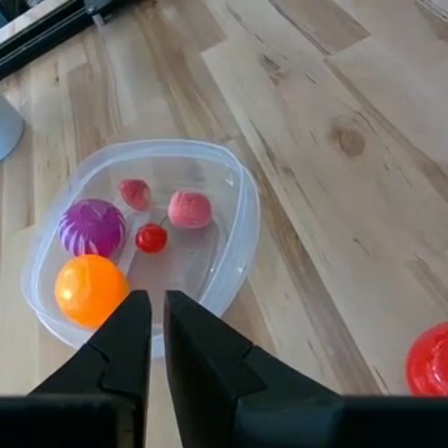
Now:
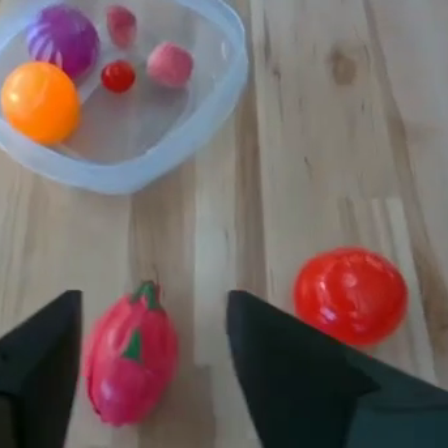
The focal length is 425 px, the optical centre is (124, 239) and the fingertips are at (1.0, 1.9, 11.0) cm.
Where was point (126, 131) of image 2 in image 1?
[173, 283]
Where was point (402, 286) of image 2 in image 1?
out of view
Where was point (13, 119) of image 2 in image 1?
[72, 315]
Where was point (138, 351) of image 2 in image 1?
out of view
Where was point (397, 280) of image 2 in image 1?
out of view
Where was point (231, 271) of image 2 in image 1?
[332, 379]
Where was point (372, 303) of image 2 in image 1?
out of view
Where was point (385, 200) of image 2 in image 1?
out of view
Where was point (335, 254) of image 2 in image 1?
[437, 332]
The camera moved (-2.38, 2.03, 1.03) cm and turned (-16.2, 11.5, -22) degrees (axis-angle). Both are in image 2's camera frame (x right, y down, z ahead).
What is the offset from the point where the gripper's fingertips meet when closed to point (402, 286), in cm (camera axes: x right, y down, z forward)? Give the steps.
Same point in image 1: out of view, so can't triangulate
Estimated depth ≈ 21.0 cm
Right of the camera ≈ 13.9 cm
Down from the camera ≈ 2.4 cm
Offset = (right, down, depth) − fingertips = (13.9, 2.4, 21.0) − (1.0, 1.9, 11.0) = (12.9, 0.5, 10.0) cm
If I closed now, would that point be between the fingertips? no
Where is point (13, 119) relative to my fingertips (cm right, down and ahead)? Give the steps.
Same point in image 1: (72, 315)
Lens distortion: small
Without the rotation = (72, 315) rotated by (16.2, -11.5, 22) degrees = (-19, 154)
Parallax in y = 154 − 119 = 35 px
Pixels from centre = 154 − 239 = -85 px
Depth = (focal length × move down − pixels from centre × move ahead) / parallax = (425 × 2.03 − (-85) × 1.03) / 35 = (862.75 − (-87.55)) / 35 = 950.3 / 35 = 27.2 cm
Right of the camera = (x − centre x) × depth / focal length = (13 − 124) × 27.2 / 425 = -7.1 cm
Down from the camera = (y − centre y) × depth / focal length = (119 − 239) × 27.2 / 425 = -7.7 cm
Offset = (right, down, depth) − fingertips = (-7.1, -7.7, 27.2) − (1.0, 1.9, 11.0) = (-8.1, -9.6, 16.2) cm
If I closed now, would that point be between the fingertips? no
